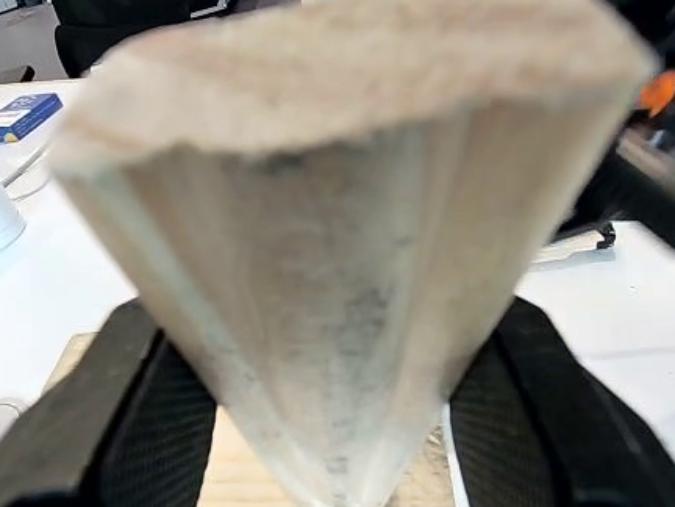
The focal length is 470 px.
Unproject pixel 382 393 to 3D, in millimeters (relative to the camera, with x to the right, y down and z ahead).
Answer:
(7, 21, 71)

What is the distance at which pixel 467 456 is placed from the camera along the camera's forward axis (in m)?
0.076

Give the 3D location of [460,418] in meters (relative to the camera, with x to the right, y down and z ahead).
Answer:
(0.020, 0.027, 0.079)

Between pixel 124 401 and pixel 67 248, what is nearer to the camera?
pixel 124 401

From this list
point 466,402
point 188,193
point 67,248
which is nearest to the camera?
point 188,193

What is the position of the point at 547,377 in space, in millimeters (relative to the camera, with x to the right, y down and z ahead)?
(27, 16, 61)

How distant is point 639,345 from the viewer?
0.249 m

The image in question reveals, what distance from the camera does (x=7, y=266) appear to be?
1.161 ft

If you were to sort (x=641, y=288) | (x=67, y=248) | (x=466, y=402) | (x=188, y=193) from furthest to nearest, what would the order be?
1. (x=67, y=248)
2. (x=641, y=288)
3. (x=466, y=402)
4. (x=188, y=193)

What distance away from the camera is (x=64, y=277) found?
33.8cm

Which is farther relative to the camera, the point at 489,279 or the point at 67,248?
the point at 67,248

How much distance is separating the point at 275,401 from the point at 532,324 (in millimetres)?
40

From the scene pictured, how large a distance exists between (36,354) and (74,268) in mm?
78

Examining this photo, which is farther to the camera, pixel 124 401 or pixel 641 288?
pixel 641 288

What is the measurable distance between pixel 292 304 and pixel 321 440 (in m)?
0.039

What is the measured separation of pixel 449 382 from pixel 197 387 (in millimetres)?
40

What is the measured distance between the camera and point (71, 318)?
1.003 feet

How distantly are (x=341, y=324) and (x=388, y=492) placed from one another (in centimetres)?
7.9

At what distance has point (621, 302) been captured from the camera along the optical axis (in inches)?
10.59

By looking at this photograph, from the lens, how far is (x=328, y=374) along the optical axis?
6.5 centimetres

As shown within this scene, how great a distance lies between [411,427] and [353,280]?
46 millimetres

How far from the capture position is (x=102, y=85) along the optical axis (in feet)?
0.165

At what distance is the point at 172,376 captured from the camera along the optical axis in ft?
0.214
